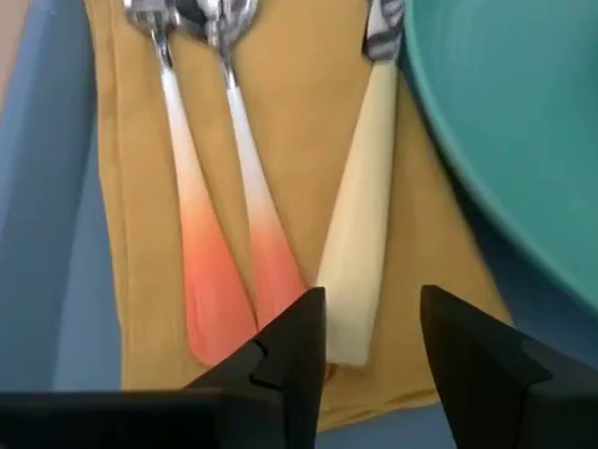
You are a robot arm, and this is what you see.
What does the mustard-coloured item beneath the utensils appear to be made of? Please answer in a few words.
Woven cloth or fabric
How far must the end effector travel sideways and vertically to aim directly at the knife at pixel (354, 270)? (Unit: cm) Reply in plain English.
0.3 centimeters to the left and 0.0 centimeters up, then it's aligned.
Lateral offset direction of the yellow napkin at pixel (292, 149) relative to the TCP: left or right? Tell me briefly.
Easy: left.
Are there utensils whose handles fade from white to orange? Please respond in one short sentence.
Yes, there are utensils with handles that fade from white to orange.
Along the tool's pointing axis, how far past the tip is the yellow napkin at pixel (292, 149)? (Unit: cm) Tell me briefly.
Still 5.3 centimeters.
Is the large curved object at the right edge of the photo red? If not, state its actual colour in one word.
Teal
